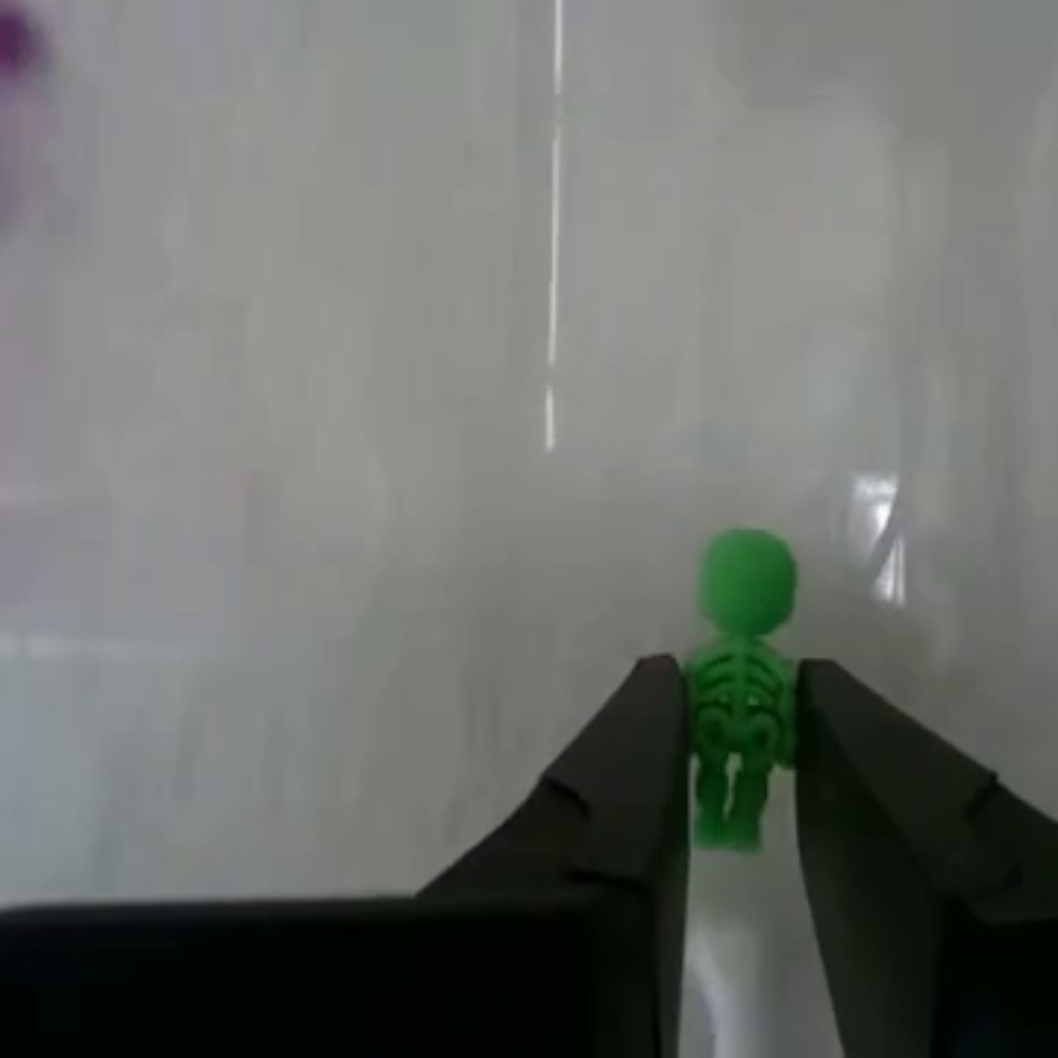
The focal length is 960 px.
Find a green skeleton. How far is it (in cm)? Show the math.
Pixel: (742, 677)
Endpoints: (740, 530), (740, 847)
Size in pixels = 847 - 530 = 317 px
Actual size ≈ 3.7 cm
Depth = focal length * actual size / size in pixels = 960 * 3.7 / 317 = 11.2 cm
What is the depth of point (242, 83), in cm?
13.7
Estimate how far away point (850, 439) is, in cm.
12.5
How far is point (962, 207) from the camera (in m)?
0.127
